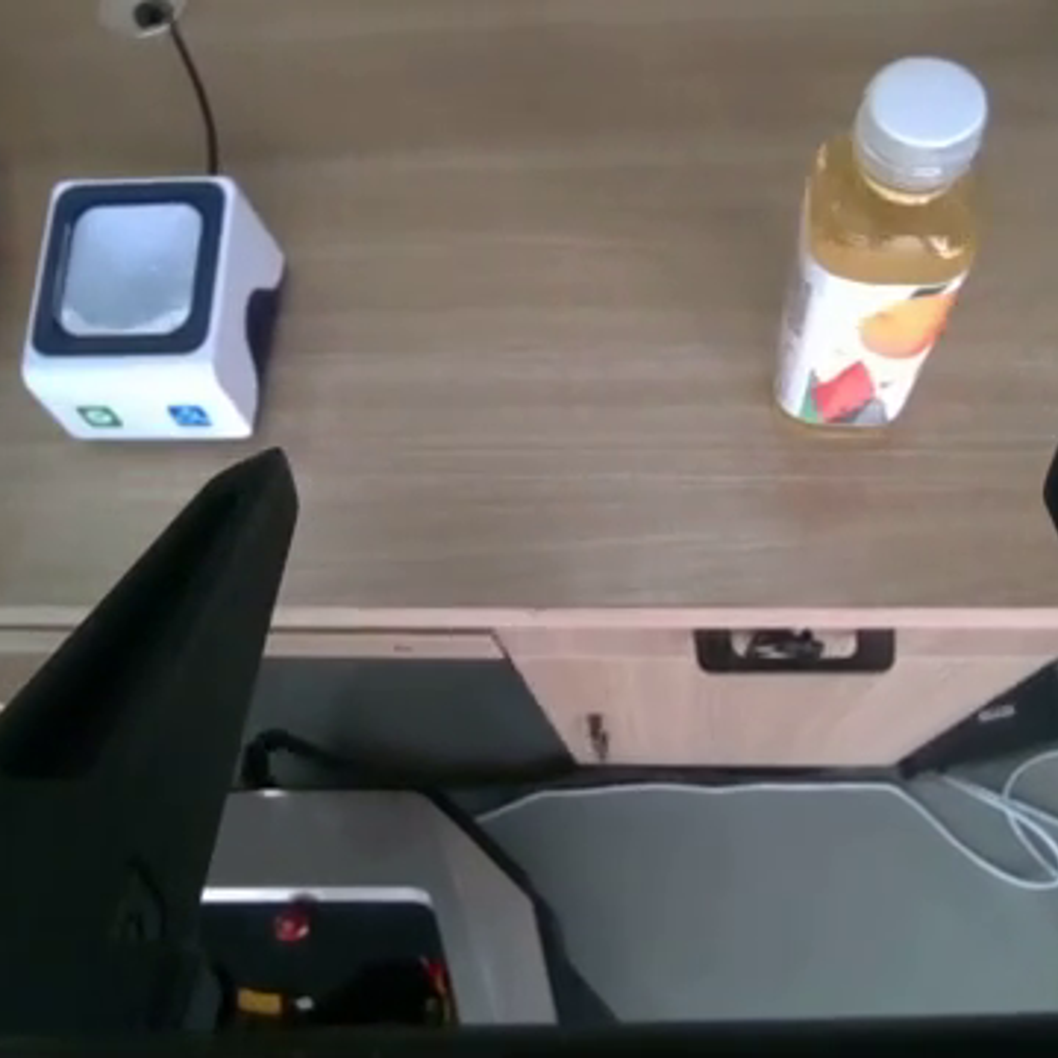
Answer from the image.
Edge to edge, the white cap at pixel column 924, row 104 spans 1.5 in.
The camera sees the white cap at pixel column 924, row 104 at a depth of 11.9 in.
